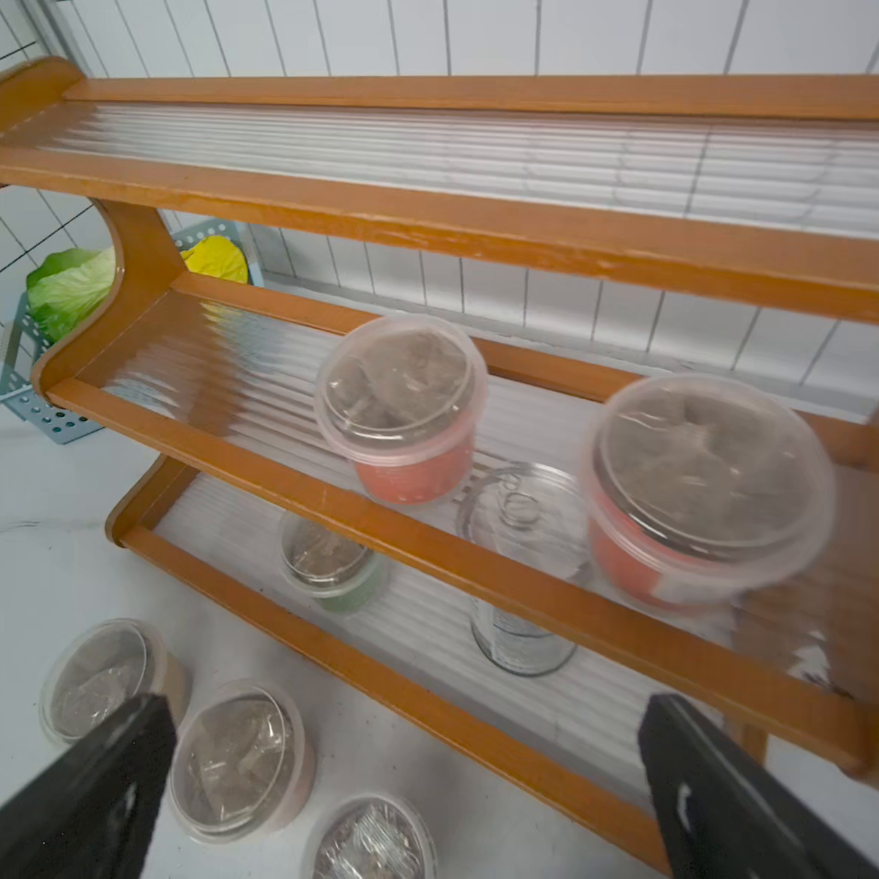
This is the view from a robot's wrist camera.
What lateral offset do the fingertips have to make up to be aligned with the white-lidded jar @ (403,376) (centimetres)?
Left: 0.4 cm.
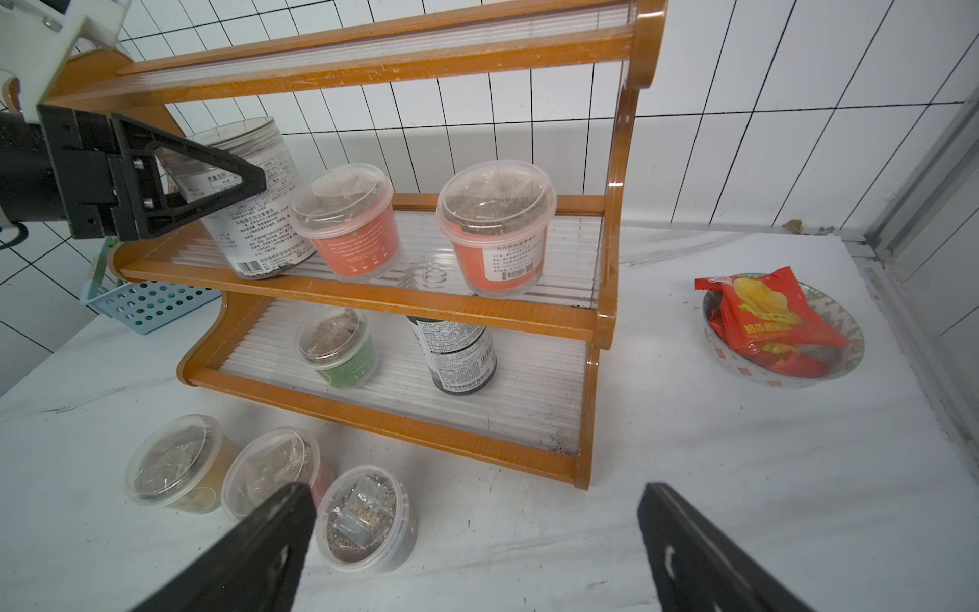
What lateral offset do the fingertips have to make up to be aligned with the small patterned bowl @ (844,358)?
A. right: 31.0 cm
B. left: 31.0 cm
A
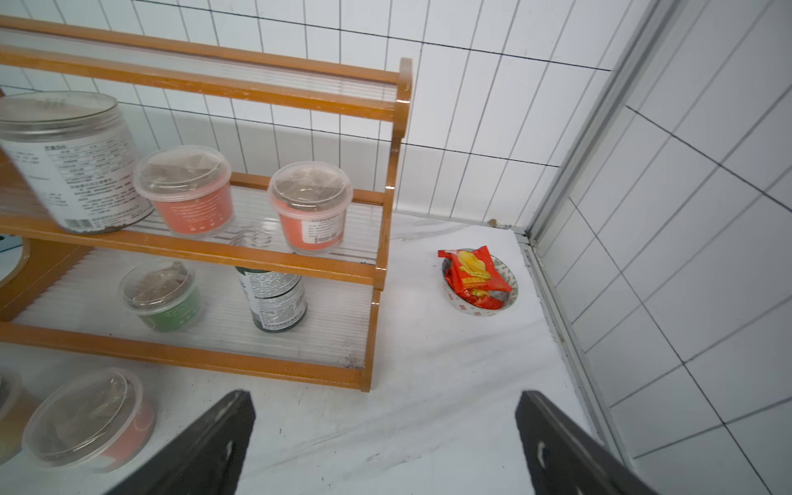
What lateral offset do the fingertips have to make up to be aligned with the white printed label @ (75,172)?
A. right: 26.5 cm
B. left: 26.5 cm
B
